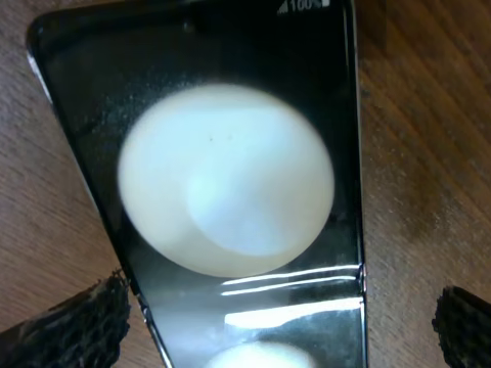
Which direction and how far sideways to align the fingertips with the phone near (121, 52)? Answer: 38 millimeters left
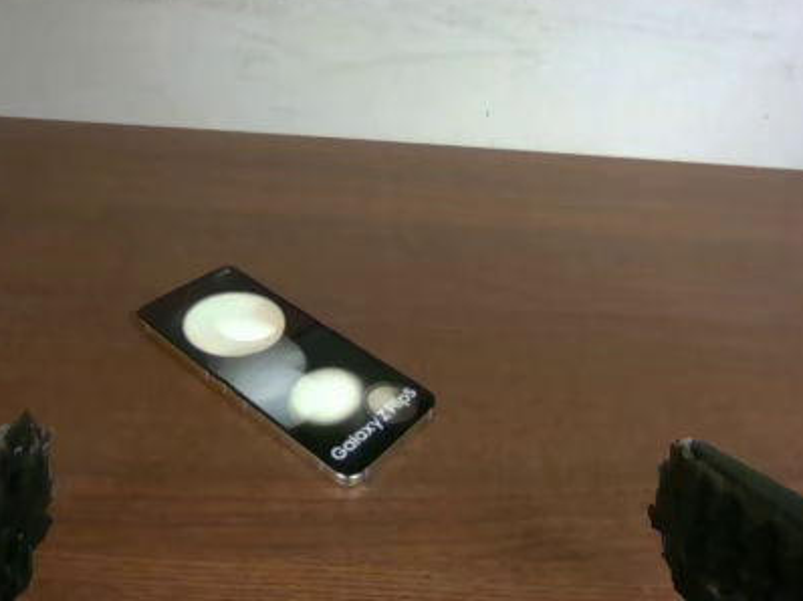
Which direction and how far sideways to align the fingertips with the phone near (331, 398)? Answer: 17 millimeters left
